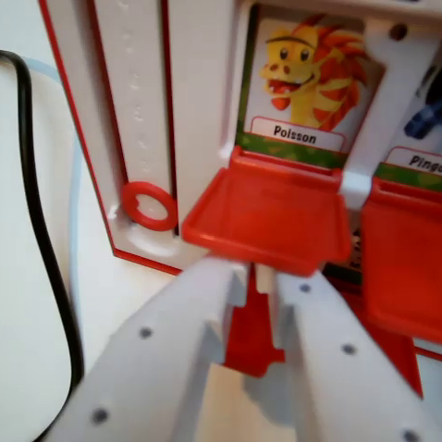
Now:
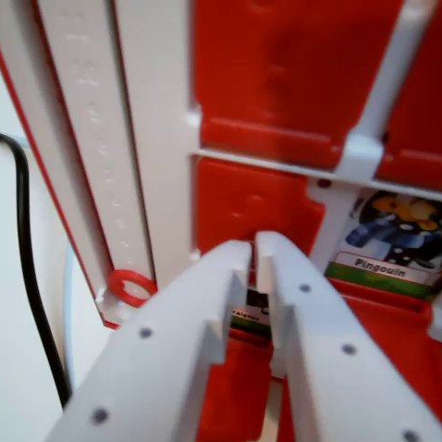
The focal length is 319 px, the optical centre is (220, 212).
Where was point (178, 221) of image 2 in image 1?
[209, 102]
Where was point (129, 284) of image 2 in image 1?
[145, 200]
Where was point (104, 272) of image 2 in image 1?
[116, 185]
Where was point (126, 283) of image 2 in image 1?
[141, 200]
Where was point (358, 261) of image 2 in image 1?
[414, 158]
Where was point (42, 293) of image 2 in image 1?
[47, 224]
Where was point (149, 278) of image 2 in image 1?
[168, 192]
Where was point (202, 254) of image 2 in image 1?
[231, 153]
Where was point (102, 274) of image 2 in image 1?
[114, 187]
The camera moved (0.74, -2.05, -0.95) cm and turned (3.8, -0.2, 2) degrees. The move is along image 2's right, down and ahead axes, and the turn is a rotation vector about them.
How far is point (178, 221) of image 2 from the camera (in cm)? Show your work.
Same point in image 1: (209, 102)
Lens distortion: small
With the camera's turn undone = (209, 102) rotated by (-3.8, 0.2, -2) degrees = (207, 126)
Disparity in y = 126 - 221 = -95 px
Pixels from centre = 126 - 212 = -86 px
Depth = (focal length · move down - pixels from centre · move ahead) / disparity = (319 · (-2.05) - (-86) · (-0.95)) / (-95) = (-653.95 - 81.7) / (-95) = -735.65 / (-95) = 7.7 cm
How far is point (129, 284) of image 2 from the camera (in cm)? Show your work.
Same point in image 1: (145, 200)
Lens distortion: small
With the camera's turn undone = (145, 200) rotated by (-3.8, 0.2, -2) degrees = (146, 224)
Disparity in y = 224 - 284 = -60 px
Pixels from centre = 224 - 212 = 12 px
Depth = (focal length · move down - pixels from centre · move ahead) / disparity = (319 · (-2.05) - 12 · (-0.95)) / (-60) = (-653.95 - (-11.4)) / (-60) = -642.55 / (-60) = 10.7 cm
